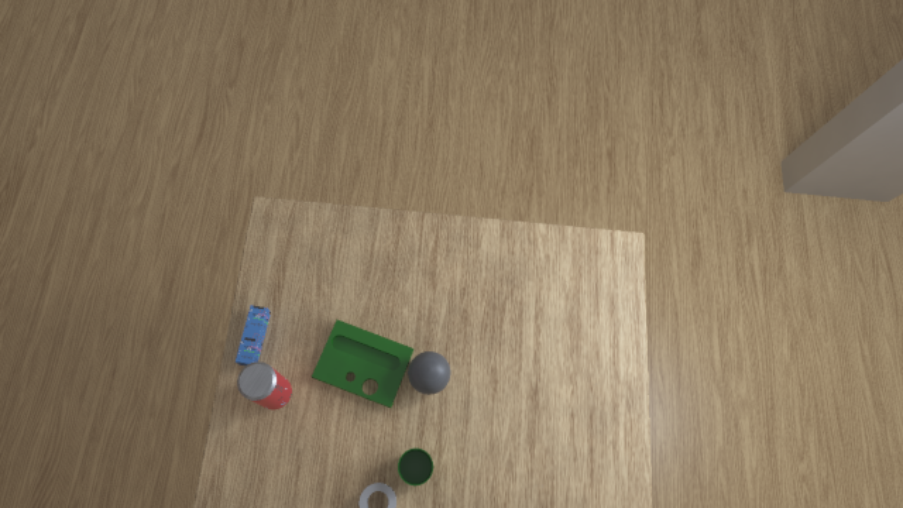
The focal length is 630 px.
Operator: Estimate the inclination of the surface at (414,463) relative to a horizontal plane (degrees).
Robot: 0
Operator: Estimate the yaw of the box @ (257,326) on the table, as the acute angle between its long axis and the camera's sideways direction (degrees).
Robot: 81
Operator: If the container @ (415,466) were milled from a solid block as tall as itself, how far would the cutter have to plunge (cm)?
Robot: 4.2
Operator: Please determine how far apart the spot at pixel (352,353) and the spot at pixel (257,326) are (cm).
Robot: 15.4
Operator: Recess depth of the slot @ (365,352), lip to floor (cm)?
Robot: 1.1
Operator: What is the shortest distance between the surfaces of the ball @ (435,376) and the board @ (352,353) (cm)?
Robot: 0.9
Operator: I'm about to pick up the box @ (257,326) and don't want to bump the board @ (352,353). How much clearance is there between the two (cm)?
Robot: 9.0
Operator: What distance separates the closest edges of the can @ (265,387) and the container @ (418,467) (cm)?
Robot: 19.5
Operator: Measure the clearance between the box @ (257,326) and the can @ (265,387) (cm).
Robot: 2.4
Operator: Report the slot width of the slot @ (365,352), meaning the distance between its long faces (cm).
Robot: 2.3
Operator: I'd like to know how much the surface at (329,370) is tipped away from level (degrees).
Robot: 0
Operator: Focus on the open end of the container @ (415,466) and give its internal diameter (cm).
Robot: 4.9
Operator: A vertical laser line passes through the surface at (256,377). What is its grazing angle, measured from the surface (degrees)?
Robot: 90
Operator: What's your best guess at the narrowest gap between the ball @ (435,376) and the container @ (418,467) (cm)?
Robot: 8.1
